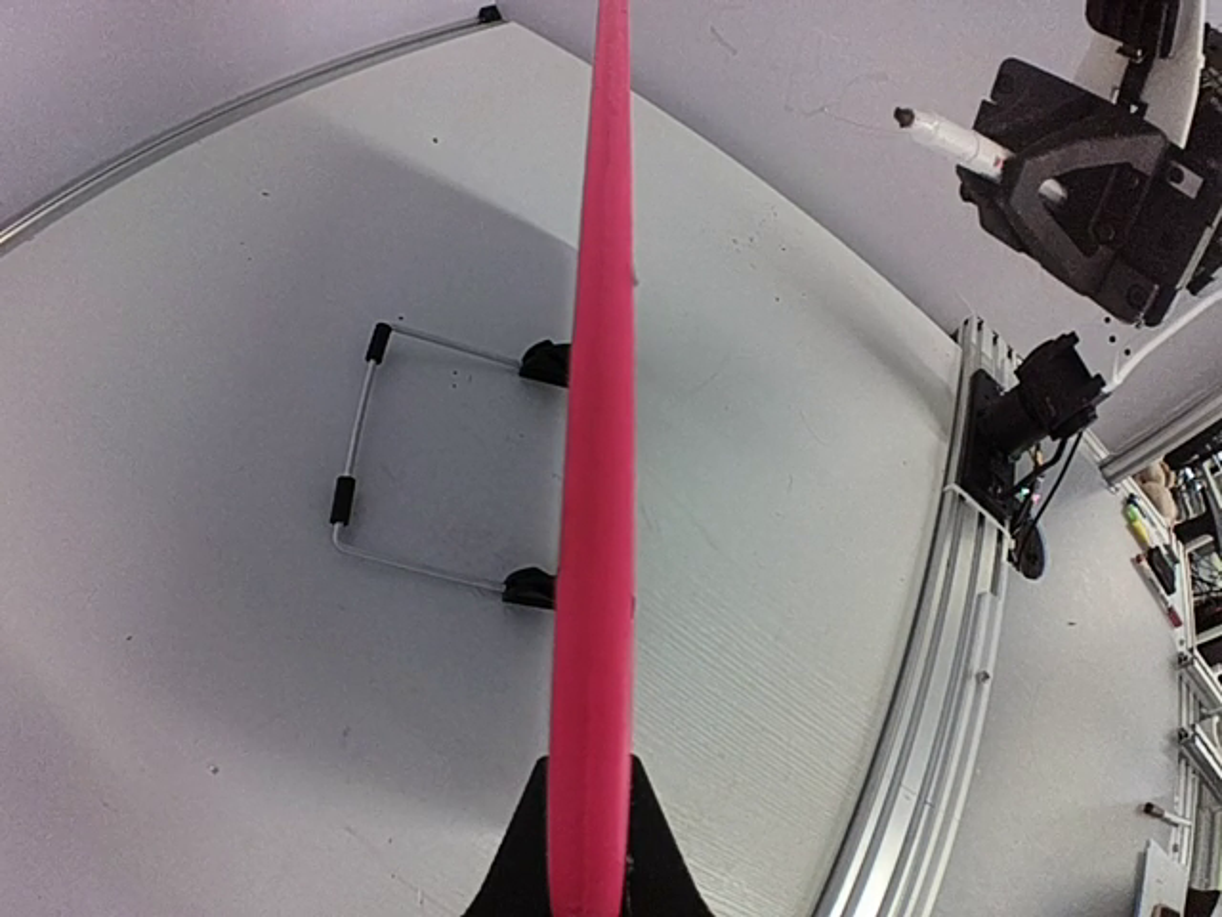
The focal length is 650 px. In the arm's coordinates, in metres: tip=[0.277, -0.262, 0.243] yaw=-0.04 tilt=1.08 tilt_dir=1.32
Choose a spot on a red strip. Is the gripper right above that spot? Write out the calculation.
Red strip: at (592, 667)
Where the gripper would land: (421, 807)
Gap right in the image ~ -0.019 m, ignoring height (the point only appears right of the landing spot because of the viewpoint)
Gap up in the image ~ 0.004 m
Image right, in the arm's axes = (cos(yaw), sin(yaw)) = (cos(-0.04), sin(-0.04)) = (0.999, -0.040)
Image up, in the arm's axes = (-sin(yaw), cos(yaw)) = (0.040, 0.999)
Move = gap right * image right + gap up * image up = -0.019 * (0.999, -0.040) + 0.004 * (0.040, 0.999) = (-0.019, 0.005) m
Target = tip + move = (0.277, -0.262) + (-0.019, 0.005) = (0.258, -0.257) m
Distance to move = sqrt((-0.019)**2 + 0.005**2) = 0.01965 m
Lined up (within 0.02 m)? 0.01965 < 0.02, so yes
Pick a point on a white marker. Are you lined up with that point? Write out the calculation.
White marker: at (961, 144)
Where the gripper would land: (421, 807)
Gap right in the image ~ 0.063 m
Gap up in the image ~ 0.117 m
Image right, in the arm's axes = (cos(yaw), sin(yaw)) = (cos(-0.04), sin(-0.04)) = (0.999, -0.040)
Image up, in the arm's axes = (-sin(yaw), cos(yaw)) = (0.040, 0.999)
Move = gap right * image right + gap up * image up = 0.063 * (0.999, -0.040) + 0.117 * (0.040, 0.999) = (0.068, 0.114) m
Target = tip + move = (0.277, -0.262) + (0.068, 0.114) = (0.345, -0.148) m
Distance to move = sqrt(0.068**2 + 0.114**2) = 0.133 m
Lined up (within 0.02 m)? 0.133 >= 0.02, so no
